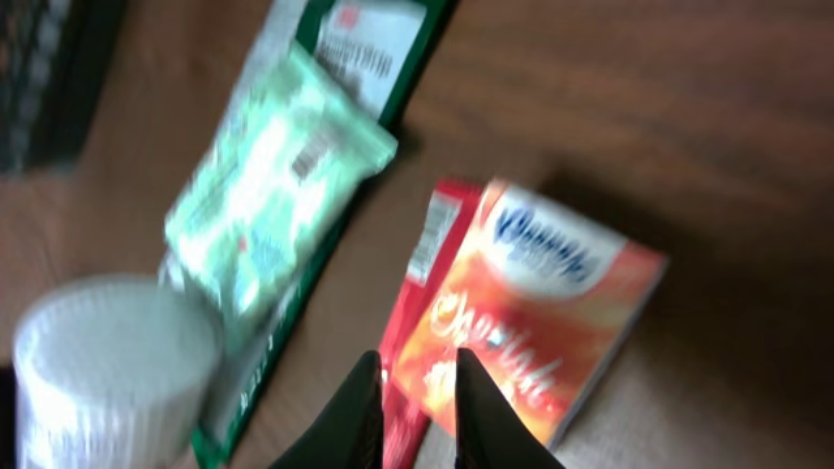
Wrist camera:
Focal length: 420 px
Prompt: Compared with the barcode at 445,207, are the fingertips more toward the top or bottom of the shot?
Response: bottom

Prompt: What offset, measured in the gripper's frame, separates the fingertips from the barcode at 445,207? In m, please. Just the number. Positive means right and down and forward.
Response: (+0.01, -0.01, +0.09)

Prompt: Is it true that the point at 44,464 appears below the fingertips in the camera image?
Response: yes

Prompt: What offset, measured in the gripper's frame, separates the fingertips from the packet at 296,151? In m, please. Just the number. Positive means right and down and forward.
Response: (-0.05, -0.03, +0.11)

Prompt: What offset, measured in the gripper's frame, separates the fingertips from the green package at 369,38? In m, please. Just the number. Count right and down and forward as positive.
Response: (-0.02, -0.07, +0.15)

